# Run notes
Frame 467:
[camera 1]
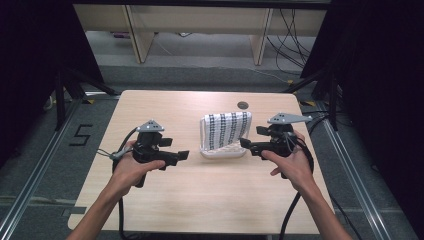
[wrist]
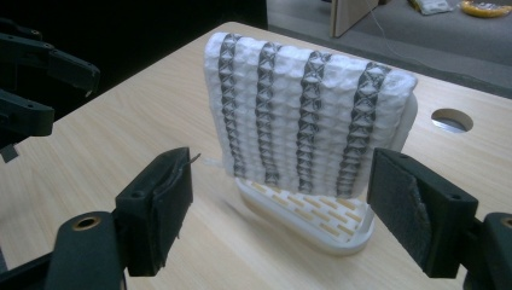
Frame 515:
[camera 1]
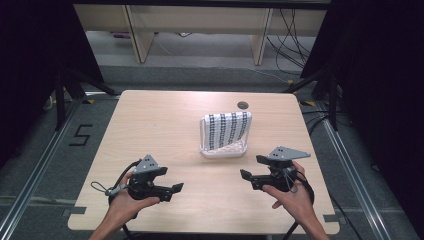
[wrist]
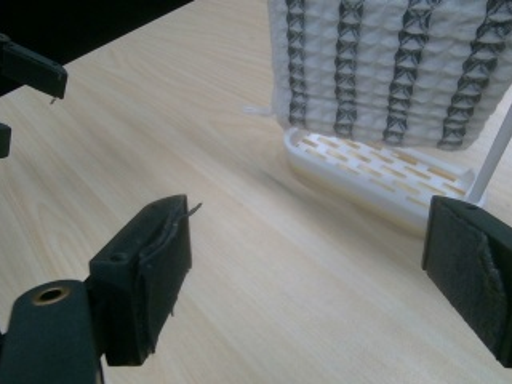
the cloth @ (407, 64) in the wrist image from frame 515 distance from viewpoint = 18.2 cm.
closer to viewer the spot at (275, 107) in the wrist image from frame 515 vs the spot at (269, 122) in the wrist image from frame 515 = The spot at (275, 107) in the wrist image from frame 515.
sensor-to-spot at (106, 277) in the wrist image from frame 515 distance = 6.6 cm.
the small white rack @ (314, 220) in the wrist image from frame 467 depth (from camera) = 28.2 cm.
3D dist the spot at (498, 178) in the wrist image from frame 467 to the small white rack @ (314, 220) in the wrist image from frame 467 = 21.7 cm.
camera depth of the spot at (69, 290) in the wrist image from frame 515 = 6.6 cm.
